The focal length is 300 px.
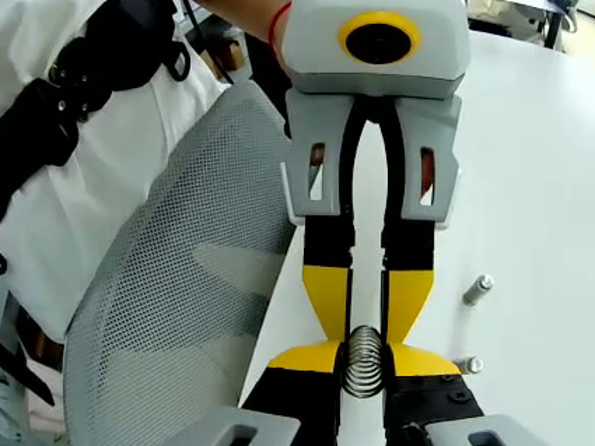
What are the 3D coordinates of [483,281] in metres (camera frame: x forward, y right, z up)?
(0.210, 0.153, -0.053)

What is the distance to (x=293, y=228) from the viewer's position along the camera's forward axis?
0.374m

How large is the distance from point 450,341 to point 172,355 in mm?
267

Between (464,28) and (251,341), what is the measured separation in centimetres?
34.4

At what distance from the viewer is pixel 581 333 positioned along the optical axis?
7.59 inches

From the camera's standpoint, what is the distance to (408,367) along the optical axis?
0.273 ft

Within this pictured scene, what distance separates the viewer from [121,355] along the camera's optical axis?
21.1 cm

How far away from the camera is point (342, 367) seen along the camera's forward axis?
0.102 meters

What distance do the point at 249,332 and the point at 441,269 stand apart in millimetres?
224

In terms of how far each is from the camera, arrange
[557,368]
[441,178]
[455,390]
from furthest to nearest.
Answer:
[557,368] → [441,178] → [455,390]

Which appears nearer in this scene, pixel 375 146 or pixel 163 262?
pixel 163 262

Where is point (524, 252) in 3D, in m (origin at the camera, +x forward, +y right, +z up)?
(0.260, 0.249, -0.038)

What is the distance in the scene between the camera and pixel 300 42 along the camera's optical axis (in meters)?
0.094

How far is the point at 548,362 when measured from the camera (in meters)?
0.196

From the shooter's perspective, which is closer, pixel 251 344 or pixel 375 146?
pixel 251 344

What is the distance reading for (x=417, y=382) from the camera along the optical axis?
2.93 inches

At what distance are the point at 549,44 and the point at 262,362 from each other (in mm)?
1090

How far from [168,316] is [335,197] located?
8.71 inches

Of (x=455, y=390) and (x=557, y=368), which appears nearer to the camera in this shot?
(x=455, y=390)

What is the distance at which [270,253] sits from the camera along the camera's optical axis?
356 millimetres

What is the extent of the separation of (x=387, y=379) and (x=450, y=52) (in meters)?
0.116

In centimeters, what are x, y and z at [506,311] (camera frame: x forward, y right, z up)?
(23.9, 20.6, -9.6)

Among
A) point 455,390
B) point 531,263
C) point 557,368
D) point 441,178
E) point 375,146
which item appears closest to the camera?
point 455,390
